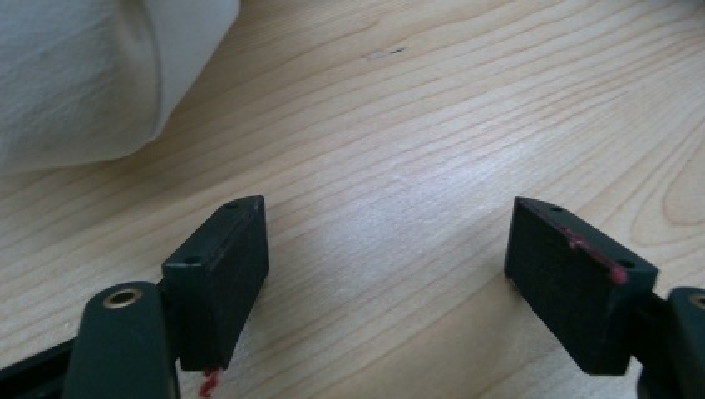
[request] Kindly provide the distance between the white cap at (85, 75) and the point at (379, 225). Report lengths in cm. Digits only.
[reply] 8.1
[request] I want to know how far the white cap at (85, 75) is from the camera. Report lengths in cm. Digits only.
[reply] 5.3
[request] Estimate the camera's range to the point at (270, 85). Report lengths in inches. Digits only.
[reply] 5.6
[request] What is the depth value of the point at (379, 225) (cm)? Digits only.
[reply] 11.2
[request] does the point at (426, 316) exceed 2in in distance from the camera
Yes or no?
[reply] Yes
